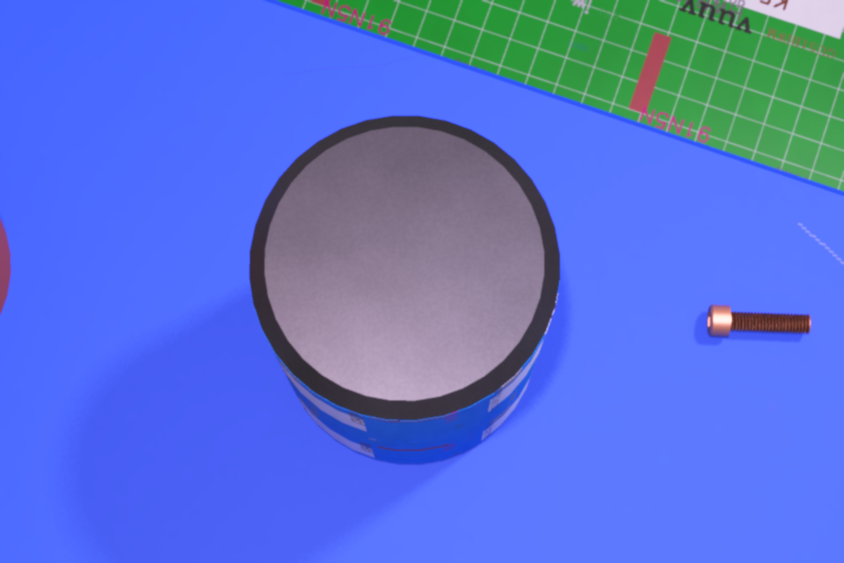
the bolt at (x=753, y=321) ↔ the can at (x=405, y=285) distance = 14.4 cm
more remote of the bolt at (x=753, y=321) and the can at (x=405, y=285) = The bolt
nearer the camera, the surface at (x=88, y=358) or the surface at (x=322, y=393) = The surface at (x=322, y=393)
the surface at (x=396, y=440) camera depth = 46.9 cm
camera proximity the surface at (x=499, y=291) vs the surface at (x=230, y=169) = The surface at (x=499, y=291)
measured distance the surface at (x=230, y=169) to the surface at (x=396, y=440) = 12.1 cm
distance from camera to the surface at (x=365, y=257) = 43.2 cm
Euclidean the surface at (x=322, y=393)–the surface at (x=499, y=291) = 4.8 cm
